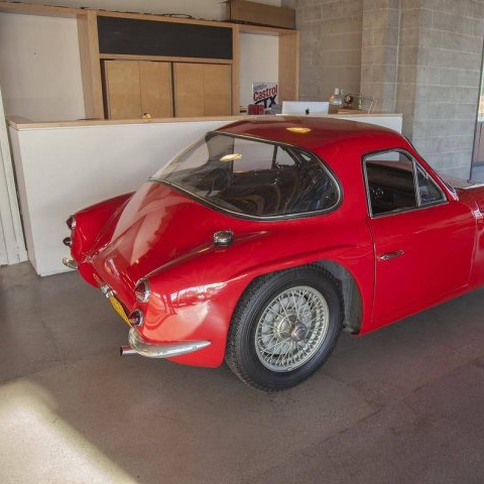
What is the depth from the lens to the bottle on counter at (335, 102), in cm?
701.6
